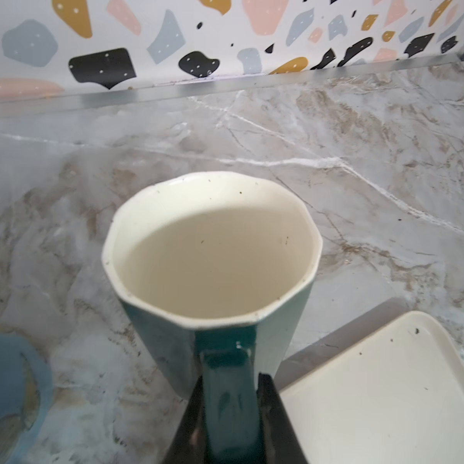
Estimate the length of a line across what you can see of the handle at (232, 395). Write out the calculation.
True size ≈ 1.4 cm
Edge pixels: (203, 398), (256, 394)
Size in pixels = sqrt((256 - 203)^2 + (398 - 394)^2) = 53 px
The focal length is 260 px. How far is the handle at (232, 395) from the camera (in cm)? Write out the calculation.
Depth = focal length * true size / size in pixels = 260 * 1.4 / 53 = 6.9 cm
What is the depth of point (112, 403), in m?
0.169
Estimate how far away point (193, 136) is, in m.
0.257
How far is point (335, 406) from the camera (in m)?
0.204
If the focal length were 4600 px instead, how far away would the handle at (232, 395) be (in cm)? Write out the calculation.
Depth = focal length * true size / size in pixels = 4600 * 1.4 / 53 = 121.5 cm
